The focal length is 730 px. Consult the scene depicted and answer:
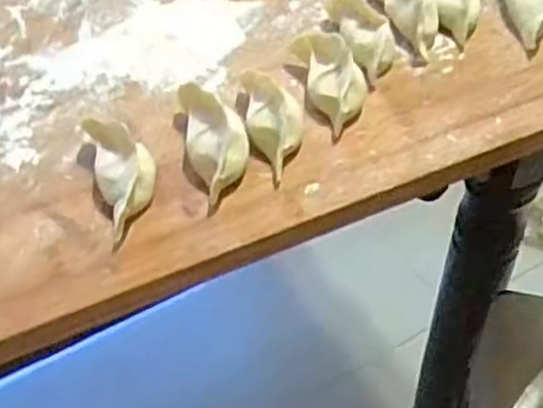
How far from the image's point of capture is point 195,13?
0.444 m

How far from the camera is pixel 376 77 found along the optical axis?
39.7 centimetres

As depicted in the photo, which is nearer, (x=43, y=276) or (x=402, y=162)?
(x=43, y=276)

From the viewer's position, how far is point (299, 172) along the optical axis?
357 mm

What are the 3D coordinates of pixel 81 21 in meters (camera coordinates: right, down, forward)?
(-0.114, -0.109, 0.444)

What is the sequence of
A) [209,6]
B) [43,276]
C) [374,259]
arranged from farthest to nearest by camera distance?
[374,259] → [209,6] → [43,276]

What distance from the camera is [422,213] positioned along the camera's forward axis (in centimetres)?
117.8

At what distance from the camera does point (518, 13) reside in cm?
41.4

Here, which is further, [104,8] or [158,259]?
[104,8]

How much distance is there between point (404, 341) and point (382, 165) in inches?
36.13

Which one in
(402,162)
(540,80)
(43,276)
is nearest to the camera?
(43,276)

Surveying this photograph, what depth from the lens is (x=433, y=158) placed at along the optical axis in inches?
14.21

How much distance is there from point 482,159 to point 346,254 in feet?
2.717

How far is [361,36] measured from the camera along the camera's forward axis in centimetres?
39.8

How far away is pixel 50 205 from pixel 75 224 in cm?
1.9

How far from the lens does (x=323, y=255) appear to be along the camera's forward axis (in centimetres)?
118.3

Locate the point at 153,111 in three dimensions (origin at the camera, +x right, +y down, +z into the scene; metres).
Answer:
(-0.063, -0.049, 0.392)

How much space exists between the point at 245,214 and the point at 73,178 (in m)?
0.089

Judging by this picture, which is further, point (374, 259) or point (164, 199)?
point (374, 259)

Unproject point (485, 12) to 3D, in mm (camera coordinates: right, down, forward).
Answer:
(128, -114, 433)

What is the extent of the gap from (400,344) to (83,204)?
0.960 meters

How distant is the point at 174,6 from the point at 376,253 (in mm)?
803

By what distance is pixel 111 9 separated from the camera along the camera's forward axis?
452 millimetres
